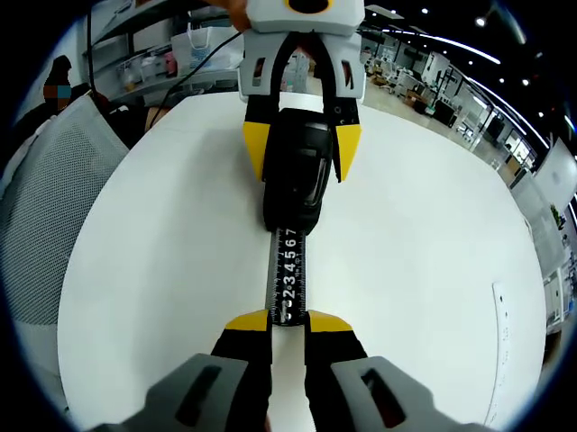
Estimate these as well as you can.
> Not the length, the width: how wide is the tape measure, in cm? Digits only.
2.2
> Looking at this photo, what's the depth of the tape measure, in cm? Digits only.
12.8
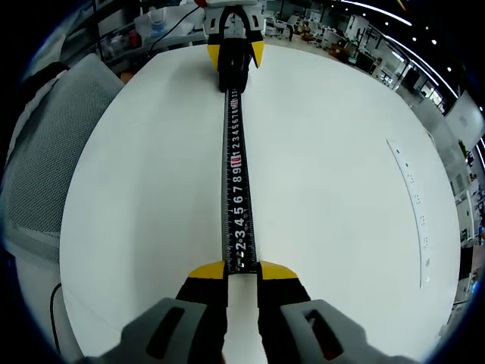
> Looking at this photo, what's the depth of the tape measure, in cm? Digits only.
12.0
